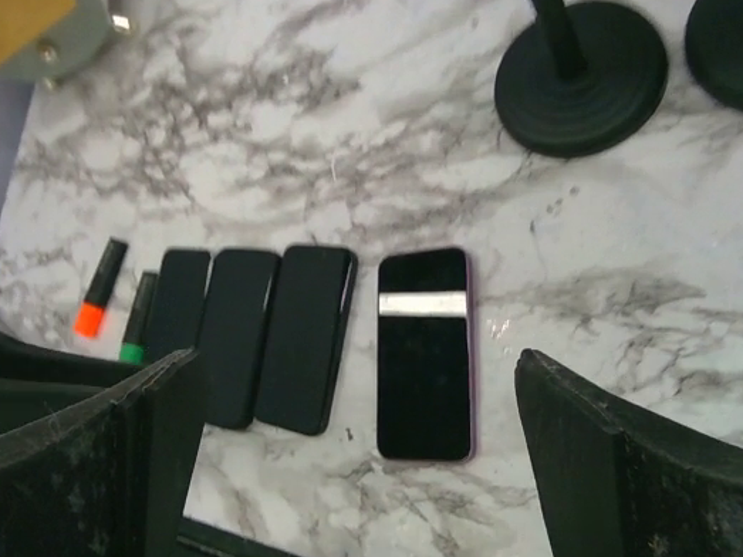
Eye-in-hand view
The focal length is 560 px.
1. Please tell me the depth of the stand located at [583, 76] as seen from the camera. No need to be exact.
Approx. 36cm.
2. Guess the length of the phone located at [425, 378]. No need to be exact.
Approx. 14cm.
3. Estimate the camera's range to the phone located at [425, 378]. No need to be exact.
Approx. 38cm.
